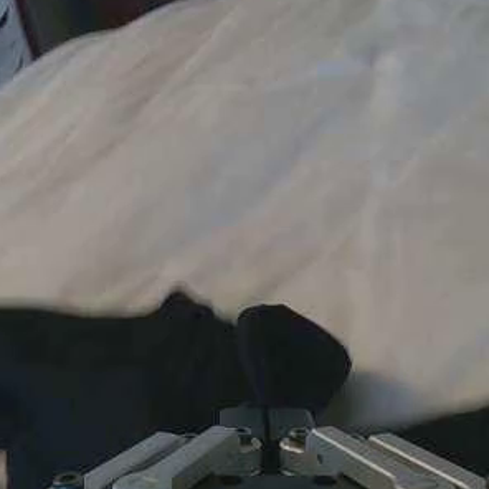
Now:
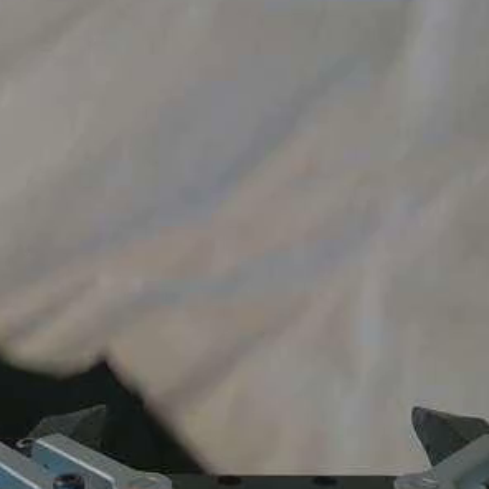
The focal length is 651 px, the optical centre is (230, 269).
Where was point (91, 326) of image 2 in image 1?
[165, 291]
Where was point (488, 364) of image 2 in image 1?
[452, 228]
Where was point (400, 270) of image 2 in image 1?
[385, 205]
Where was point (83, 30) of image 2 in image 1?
[129, 144]
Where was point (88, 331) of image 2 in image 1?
[163, 294]
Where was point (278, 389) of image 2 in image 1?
[308, 286]
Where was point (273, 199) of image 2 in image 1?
[288, 197]
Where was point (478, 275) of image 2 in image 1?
[440, 191]
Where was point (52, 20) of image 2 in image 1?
[104, 146]
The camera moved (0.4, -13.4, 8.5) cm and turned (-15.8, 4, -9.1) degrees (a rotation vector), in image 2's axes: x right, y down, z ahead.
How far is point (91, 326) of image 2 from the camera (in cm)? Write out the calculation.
Match in image 1: (165, 291)
Lens distortion: small
Corrected for the turn = (165, 291) rotated by (15.8, -4, 9.1) degrees = (128, 93)
Disparity in y = 93 - 326 = -233 px
Pixels from centre = 93 - 269 = -176 px
Depth = (focal length * move down - pixels from centre * move ahead) / disparity = (651 * (-13.4) - (-176) * 8.5) / (-233) = (-8723.4 - (-1496)) / (-233) = -7227.4 / (-233) = 31.0 cm
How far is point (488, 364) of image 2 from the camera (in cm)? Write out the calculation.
Match in image 1: (452, 228)
Lens distortion: small
Corrected for the turn = (452, 228) rotated by (15.8, -4, 9.1) degrees = (430, 78)
Disparity in y = 78 - 364 = -286 px
Pixels from centre = 78 - 269 = -191 px
Depth = (focal length * move down - pixels from centre * move ahead) / disparity = (651 * (-13.4) - (-191) * 8.5) / (-286) = (-8723.4 - (-1623.5)) / (-286) = -7099.9 / (-286) = 24.8 cm
